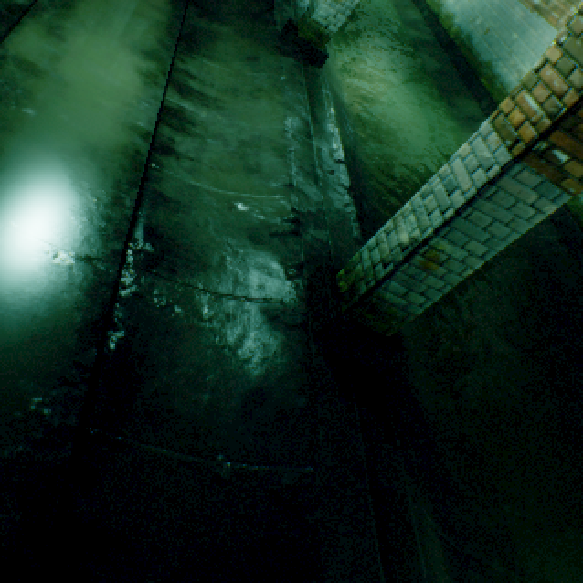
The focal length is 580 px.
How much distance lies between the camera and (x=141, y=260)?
4.24 meters

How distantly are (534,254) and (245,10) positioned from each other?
5.57 m

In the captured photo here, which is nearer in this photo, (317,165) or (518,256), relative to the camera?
(317,165)

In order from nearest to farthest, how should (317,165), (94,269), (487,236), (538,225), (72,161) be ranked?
(487,236), (94,269), (72,161), (317,165), (538,225)

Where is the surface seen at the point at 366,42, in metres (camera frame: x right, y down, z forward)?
(1.61, -5.39, 12.22)

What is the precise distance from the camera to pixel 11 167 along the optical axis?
4.13m

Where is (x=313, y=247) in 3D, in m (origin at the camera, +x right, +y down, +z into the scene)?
(0.16, -0.40, 5.07)

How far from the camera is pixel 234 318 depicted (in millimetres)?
4294

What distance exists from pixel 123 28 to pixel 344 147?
305 cm

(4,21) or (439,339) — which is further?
(439,339)

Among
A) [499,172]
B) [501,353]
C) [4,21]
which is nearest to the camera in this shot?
[499,172]

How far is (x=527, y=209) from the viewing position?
3638mm

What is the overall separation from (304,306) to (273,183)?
149 cm

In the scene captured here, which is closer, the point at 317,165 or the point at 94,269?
the point at 94,269

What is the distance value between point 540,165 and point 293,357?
1940 millimetres

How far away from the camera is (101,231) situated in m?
4.34

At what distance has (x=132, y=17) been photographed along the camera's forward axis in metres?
6.73

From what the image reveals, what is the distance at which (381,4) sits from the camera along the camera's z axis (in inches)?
595

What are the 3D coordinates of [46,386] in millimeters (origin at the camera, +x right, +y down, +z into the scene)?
(-1430, 539, 3395)

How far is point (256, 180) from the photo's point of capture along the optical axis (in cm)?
548

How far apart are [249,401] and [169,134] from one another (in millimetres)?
2822

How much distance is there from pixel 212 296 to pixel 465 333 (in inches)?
133

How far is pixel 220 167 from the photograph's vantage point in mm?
5488
